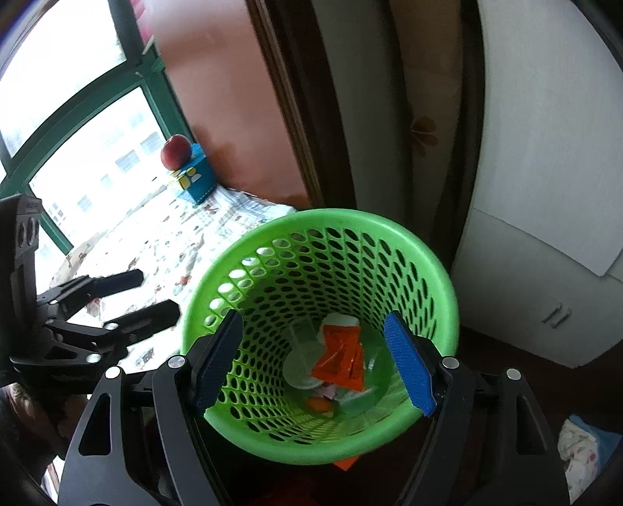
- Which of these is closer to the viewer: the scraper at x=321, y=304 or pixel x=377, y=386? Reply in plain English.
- I'd need a view that shows the scraper, and this one doesn't.
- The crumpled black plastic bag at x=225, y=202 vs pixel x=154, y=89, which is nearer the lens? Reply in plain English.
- I can't answer that: there isn't a crumpled black plastic bag in the photo.
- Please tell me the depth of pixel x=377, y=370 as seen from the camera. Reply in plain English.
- Looks like 35.4 cm.
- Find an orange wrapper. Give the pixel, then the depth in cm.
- x=341, y=360, 33.4 cm
